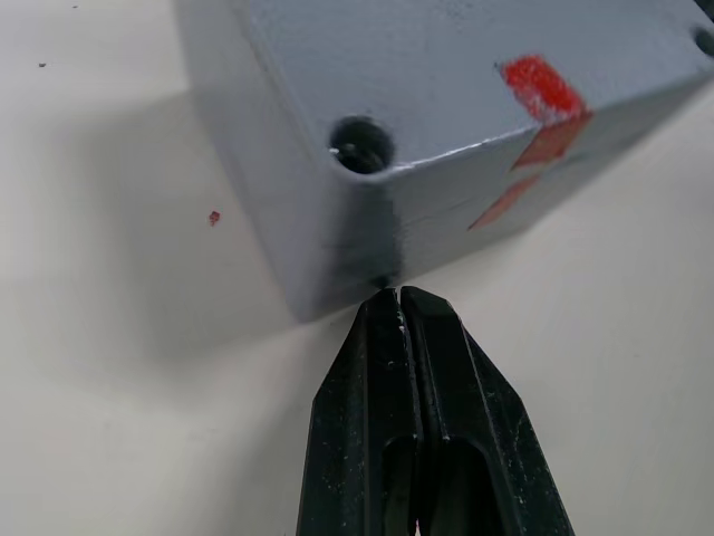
closest to cam between the spot at pixel (428, 57) and the spot at pixel (127, 450)?
The spot at pixel (428, 57)

What depth would a depth sensor at the camera report for the spot at pixel (389, 302) (cm)?
Roughly 9 cm

Estimate, in the real 3D scene, the distance from the spot at pixel (686, 19) to the spot at pixel (389, 302). (Unit: cm)
Roughly 7 cm

